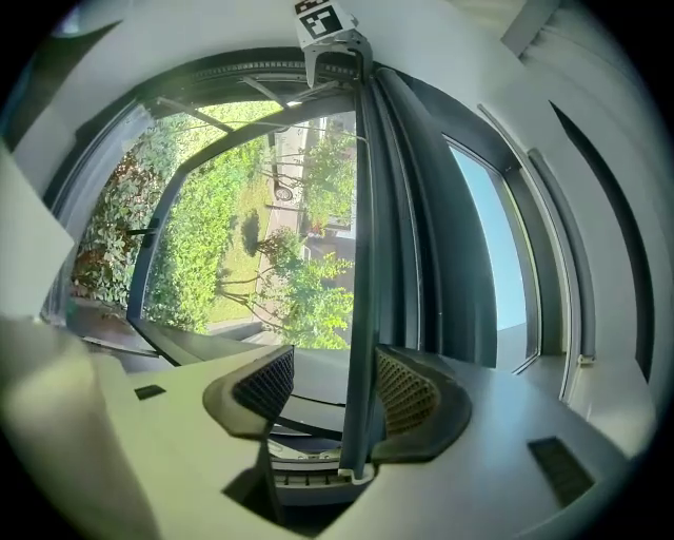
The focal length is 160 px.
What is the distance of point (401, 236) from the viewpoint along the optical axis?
105 millimetres

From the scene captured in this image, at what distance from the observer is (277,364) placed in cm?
7.7

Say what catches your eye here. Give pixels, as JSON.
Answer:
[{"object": "bar", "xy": [360, 264]}]

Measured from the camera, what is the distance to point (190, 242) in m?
0.781

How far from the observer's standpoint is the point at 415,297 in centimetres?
9.8

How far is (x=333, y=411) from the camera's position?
0.151 metres

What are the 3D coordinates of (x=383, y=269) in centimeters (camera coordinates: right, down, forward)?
(3.1, 0.1, 10.1)

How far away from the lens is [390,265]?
102 millimetres

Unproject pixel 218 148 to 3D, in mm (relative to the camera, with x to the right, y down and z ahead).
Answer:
(-418, -425, 405)

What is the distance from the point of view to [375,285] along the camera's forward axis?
99 mm

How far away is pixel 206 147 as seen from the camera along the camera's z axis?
15.79 inches
